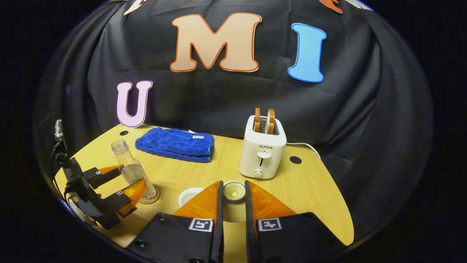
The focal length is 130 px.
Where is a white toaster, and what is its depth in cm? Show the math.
Location: (263, 148)
Endpoints: (243, 144), (283, 151)
Apparent size = sqrt((283 - 243)^2 + (151 - 144)^2) = 41 px
True size ≈ 11.6 cm
Depth = focal length * true size / apparent size = 130 * 11.6 / 41 = 36.8 cm
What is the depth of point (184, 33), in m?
0.425
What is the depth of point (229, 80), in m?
0.549
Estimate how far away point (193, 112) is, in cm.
65.1
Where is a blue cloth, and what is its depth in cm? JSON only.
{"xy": [179, 144], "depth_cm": 50.9}
